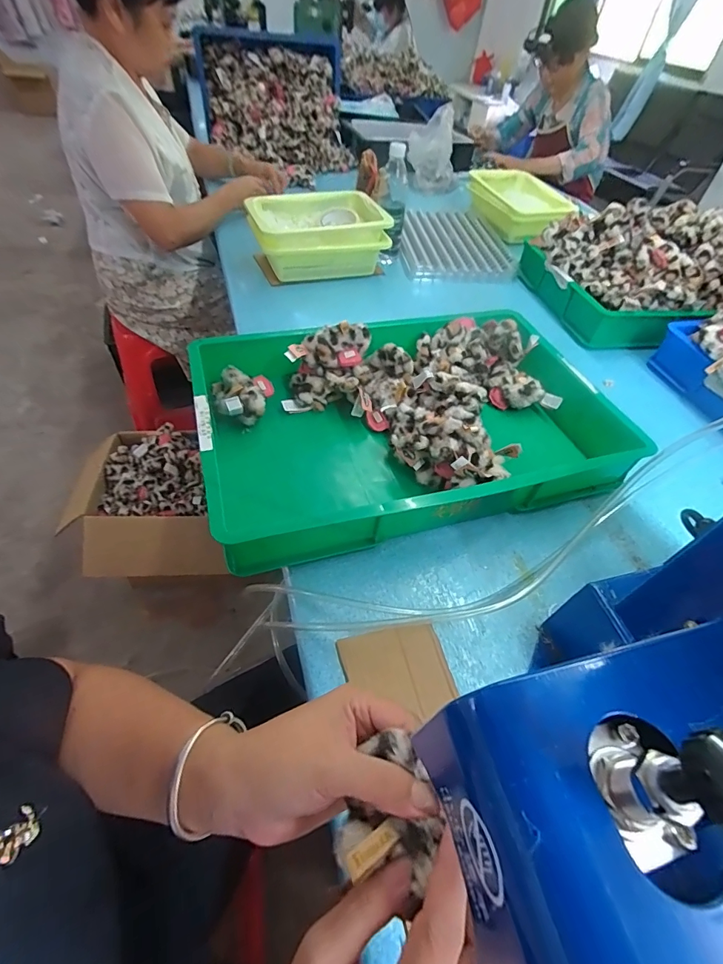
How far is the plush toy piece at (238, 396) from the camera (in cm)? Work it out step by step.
Edges: (212, 385), (265, 410)
Actual size ~ 8.4 cm
Apparent size = sqrt((265 - 212)**2 + (410 - 385)**2) = 59 px
Focal length ~ 430 px
Depth = focal length * actual size / apparent size = 430 * 8.4 / 59 = 61.2 cm
